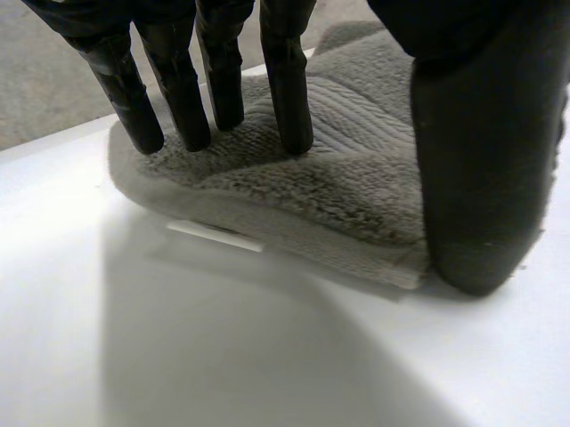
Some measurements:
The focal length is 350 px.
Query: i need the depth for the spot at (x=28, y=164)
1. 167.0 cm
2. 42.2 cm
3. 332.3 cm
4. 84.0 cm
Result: 2
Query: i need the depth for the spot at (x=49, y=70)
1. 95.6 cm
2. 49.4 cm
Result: 2
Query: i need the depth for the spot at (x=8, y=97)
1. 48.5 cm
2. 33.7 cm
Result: 1
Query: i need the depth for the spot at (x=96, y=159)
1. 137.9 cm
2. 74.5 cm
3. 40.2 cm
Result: 3
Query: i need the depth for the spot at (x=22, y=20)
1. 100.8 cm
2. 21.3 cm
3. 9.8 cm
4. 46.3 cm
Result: 4
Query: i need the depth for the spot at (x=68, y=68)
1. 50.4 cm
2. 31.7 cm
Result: 1
